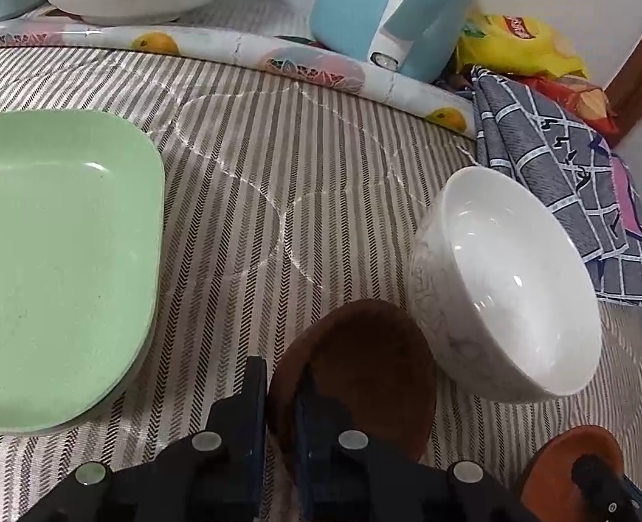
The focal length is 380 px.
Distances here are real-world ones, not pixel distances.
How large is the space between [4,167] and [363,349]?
18.8 cm

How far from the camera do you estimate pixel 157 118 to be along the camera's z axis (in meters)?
0.205

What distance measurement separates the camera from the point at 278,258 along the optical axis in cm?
18.3

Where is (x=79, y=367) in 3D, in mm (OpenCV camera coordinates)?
(-87, 39, 111)

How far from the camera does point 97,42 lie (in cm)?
21.9

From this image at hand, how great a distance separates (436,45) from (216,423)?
1.116 ft

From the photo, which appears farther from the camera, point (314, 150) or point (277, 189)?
point (314, 150)

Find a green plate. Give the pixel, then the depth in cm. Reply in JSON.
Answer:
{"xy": [8, 271], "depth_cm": 11.6}

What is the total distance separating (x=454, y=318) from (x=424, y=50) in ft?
0.858

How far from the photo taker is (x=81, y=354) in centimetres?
11.4

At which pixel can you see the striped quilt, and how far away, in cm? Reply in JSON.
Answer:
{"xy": [282, 191], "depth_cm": 20.7}

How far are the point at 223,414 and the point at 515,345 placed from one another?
0.544ft

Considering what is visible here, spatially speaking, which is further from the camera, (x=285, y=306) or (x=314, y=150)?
(x=314, y=150)

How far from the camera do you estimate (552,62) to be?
1.049ft

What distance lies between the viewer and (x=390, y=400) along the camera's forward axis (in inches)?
5.27

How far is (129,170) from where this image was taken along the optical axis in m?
0.145

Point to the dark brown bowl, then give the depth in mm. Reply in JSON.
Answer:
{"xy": [361, 374], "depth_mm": 133}

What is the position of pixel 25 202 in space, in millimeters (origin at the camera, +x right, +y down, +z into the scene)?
(-134, -29, 131)

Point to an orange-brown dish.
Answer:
[555,483]

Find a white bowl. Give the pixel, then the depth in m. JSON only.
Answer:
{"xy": [507, 295], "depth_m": 0.200}

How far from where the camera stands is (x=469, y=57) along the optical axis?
1.095ft

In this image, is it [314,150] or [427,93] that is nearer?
[314,150]
